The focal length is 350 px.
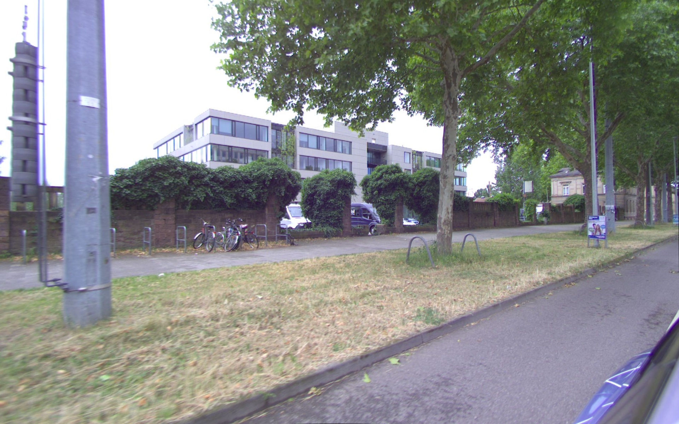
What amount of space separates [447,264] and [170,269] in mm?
6891

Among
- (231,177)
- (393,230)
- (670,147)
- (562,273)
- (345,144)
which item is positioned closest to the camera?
(562,273)

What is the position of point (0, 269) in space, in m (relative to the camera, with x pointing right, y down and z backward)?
(-8.21, 1.44, -8.61)

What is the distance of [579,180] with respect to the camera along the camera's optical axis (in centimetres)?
7533

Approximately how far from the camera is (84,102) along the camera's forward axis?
14.5ft

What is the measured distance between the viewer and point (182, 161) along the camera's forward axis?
45.5 feet

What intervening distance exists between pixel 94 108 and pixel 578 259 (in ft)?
37.3

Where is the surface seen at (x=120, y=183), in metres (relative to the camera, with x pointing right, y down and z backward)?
(-7.60, -0.82, -12.42)

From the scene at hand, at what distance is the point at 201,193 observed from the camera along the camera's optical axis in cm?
1415

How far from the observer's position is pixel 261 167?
1597 cm

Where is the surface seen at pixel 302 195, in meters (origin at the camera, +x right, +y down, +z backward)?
(-1.82, -0.66, -19.81)

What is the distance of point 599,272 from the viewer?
8.61m

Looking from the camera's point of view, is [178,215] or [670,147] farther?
[670,147]

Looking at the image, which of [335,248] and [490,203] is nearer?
[335,248]

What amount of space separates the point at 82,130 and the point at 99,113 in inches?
12.7

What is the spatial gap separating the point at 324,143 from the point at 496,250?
176ft

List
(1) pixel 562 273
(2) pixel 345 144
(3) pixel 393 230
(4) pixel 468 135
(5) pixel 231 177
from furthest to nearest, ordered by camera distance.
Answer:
(2) pixel 345 144 > (4) pixel 468 135 > (3) pixel 393 230 > (5) pixel 231 177 > (1) pixel 562 273

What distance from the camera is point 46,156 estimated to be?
4.01m

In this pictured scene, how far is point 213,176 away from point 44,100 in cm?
1063

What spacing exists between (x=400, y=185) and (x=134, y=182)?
15168 millimetres

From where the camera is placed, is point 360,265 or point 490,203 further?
point 490,203

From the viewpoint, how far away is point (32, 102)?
12.8 feet

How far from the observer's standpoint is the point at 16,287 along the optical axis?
6573 millimetres
